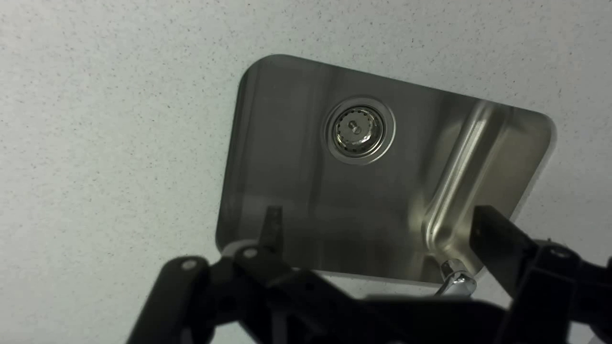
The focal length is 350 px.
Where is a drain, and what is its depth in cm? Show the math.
Location: (360, 127)
Edges: (324, 130), (394, 130)
Apparent size = 394 - 324 = 70 px
Actual size ~ 11.3 cm
Distance = focal length * actual size / apparent size = 350 * 11.3 / 70 = 56.5 cm
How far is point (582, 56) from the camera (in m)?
0.368
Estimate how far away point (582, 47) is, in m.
0.364
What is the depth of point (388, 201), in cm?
60.5
